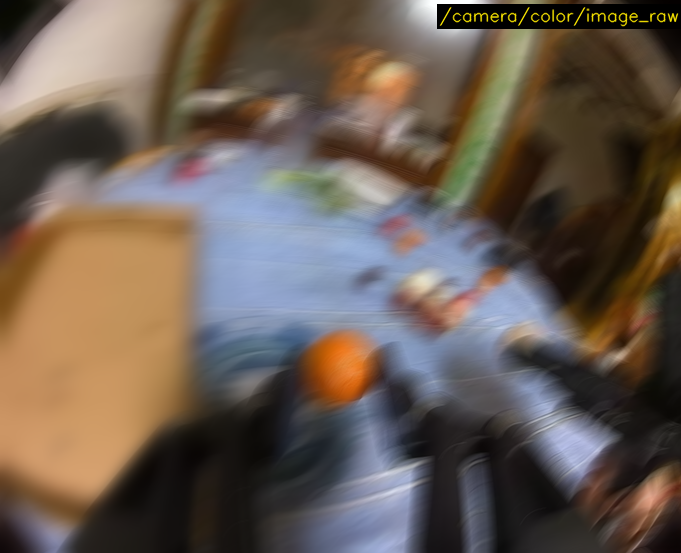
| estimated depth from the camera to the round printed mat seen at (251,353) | 19.0 centimeters. |
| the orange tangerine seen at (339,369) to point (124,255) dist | 26.5 centimeters. |
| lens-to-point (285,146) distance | 44.6 centimeters. |
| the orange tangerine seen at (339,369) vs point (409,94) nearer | The orange tangerine seen at (339,369). |
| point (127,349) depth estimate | 14.5 centimeters. |
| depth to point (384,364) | 10.4 centimeters. |
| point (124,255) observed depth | 21.1 centimeters. |
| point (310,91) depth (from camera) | 94.5 centimeters. |
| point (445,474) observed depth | 4.8 centimeters. |
